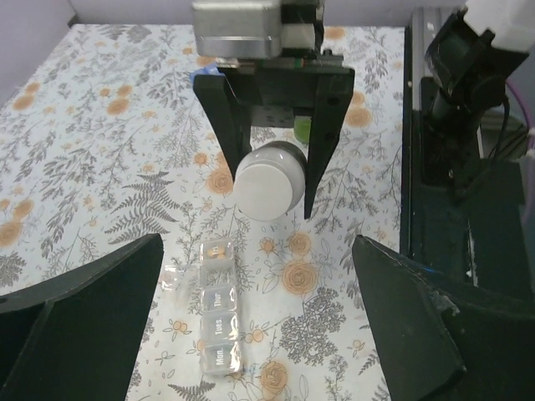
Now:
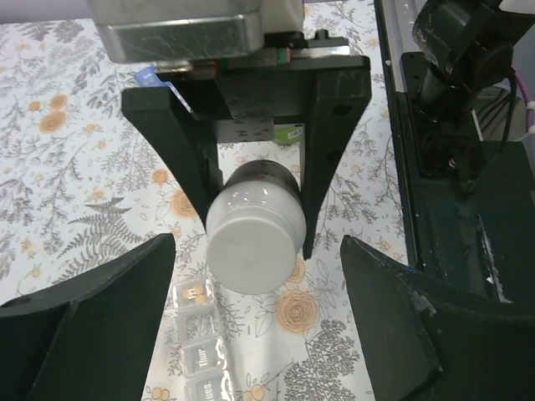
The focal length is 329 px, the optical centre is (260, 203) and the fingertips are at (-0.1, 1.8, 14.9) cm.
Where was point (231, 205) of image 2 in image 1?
[253, 159]
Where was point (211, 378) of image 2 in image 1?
[222, 316]
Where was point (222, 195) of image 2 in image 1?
[249, 155]
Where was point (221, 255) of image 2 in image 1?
[242, 189]
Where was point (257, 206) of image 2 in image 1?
[272, 161]
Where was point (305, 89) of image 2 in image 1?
[311, 87]
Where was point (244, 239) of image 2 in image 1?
[259, 181]
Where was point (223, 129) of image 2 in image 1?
[256, 114]
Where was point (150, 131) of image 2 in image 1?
[208, 104]
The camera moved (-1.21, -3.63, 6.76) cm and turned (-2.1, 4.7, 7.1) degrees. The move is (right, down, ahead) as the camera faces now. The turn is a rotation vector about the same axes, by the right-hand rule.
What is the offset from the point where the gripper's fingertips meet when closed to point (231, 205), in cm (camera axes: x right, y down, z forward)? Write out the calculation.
In image 1: (253, 159)
Lens distortion: small
With the camera's turn undone = (253, 159) rotated by (2.1, -4.7, -7.1) degrees = (220, 149)
Disparity in y = 149 - 205 = -56 px
Pixels from centre = 149 - 203 = -54 px
Depth = (focal length · move down - pixels from centre · move ahead) / disparity = (329 · (-3.63) - (-54) · 6.76) / (-56) = (-1194.27 - (-365.04)) / (-56) = -829.23 / (-56) = 14.8 cm
Right of the camera = (x - centre x) · depth / focal length = (231 - 260) · 14.8 / 329 = -1.3 cm
Down from the camera = (y - centre y) · depth / focal length = (205 - 203) · 14.8 / 329 = 0.1 cm
Offset = (right, down, depth) - fingertips = (-1.3, 0.1, 14.8) - (-0.1, 1.8, 14.9) = (-1.2, -1.7, -0.1) cm
Would the fingertips close on that exact spot? maybe
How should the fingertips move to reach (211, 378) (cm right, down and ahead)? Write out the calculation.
In image 1: (222, 316)
Lens distortion: small
With the camera's turn undone = (222, 316) rotated by (2.1, -4.7, -7.1) degrees = (209, 309)
Disparity in y = 309 - 378 = -69 px
Pixels from centre = 309 - 203 = 106 px
Depth = (focal length · move down - pixels from centre · move ahead) / disparity = (329 · (-3.63) - 106 · 6.76) / (-69) = (-1194.27 - 716.56) / (-69) = -1910.83 / (-69) = 27.7 cm
Right of the camera ≈ -4.2 cm
Down from the camera ≈ 14.9 cm
Offset = (right, down, depth) - fingertips = (-4.2, 14.9, 27.7) - (-0.1, 1.8, 14.9) = (-4.1, 13.1, 12.8) cm
Would the fingertips close on that exact spot? no
